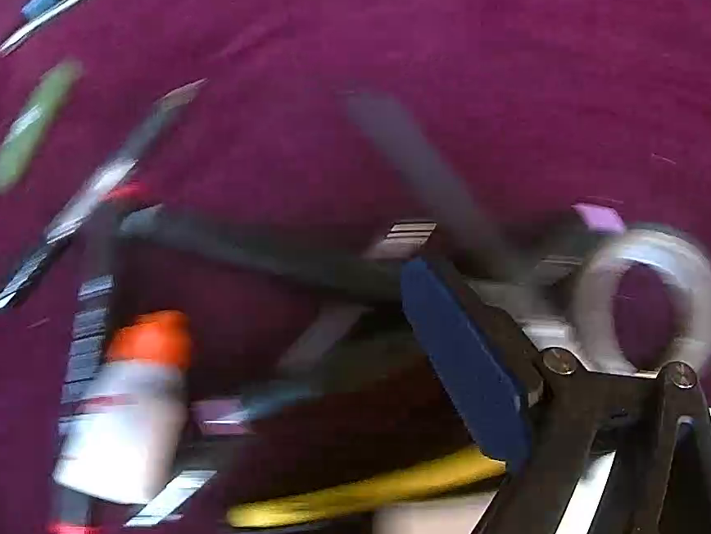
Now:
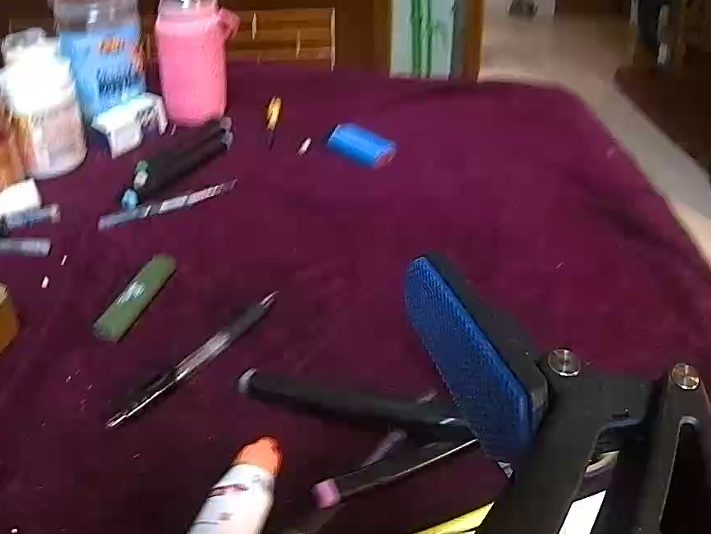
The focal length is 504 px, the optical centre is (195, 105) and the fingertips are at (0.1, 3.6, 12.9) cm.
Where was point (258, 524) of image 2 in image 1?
[156, 449]
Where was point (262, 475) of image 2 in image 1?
[159, 374]
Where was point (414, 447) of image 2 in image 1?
[367, 335]
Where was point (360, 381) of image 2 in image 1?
[300, 198]
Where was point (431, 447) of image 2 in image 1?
[386, 341]
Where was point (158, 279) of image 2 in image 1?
[57, 96]
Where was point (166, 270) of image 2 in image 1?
[67, 81]
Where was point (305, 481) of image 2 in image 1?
[226, 377]
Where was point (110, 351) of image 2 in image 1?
[4, 205]
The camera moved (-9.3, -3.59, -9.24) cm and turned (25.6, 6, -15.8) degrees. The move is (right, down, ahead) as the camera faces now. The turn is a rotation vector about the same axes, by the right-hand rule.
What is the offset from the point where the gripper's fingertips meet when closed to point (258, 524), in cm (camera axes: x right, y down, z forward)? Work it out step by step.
Match in image 1: (156, 449)
Lens distortion: too large to triangulate
Depth ≈ 15.8 cm
Right of the camera ≈ 2.7 cm
Down from the camera ≈ 17.8 cm
From the fingertips = (right, down, depth) − fingertips = (2.7, 17.8, 15.8) − (0.1, 3.6, 12.9) = (2.6, 14.2, 2.9) cm
Would closing now pinch that exact spot? no
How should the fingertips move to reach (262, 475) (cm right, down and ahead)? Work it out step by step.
Match in image 1: (159, 374)
Lens distortion: too large to triangulate
Depth ≈ 18.1 cm
Right of the camera ≈ 3.0 cm
Down from the camera ≈ 16.7 cm
From the fingertips = (right, down, depth) − fingertips = (3.0, 16.7, 18.1) − (0.1, 3.6, 12.9) = (2.9, 13.1, 5.2) cm
Would closing now pinch that exact spot? no
